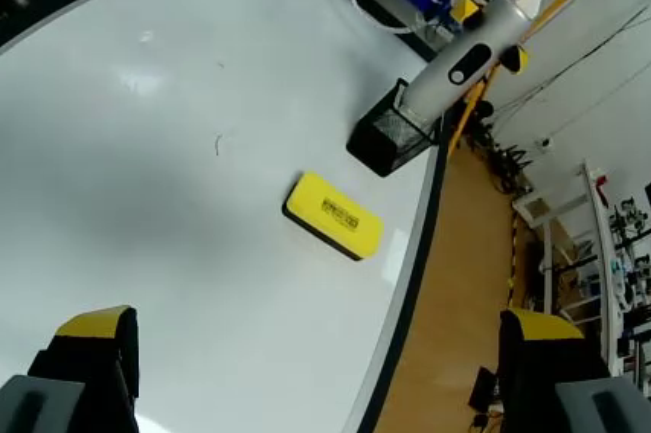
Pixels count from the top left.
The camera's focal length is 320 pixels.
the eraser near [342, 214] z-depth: 34.0 centimeters
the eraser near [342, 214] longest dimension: 11.6 centimeters
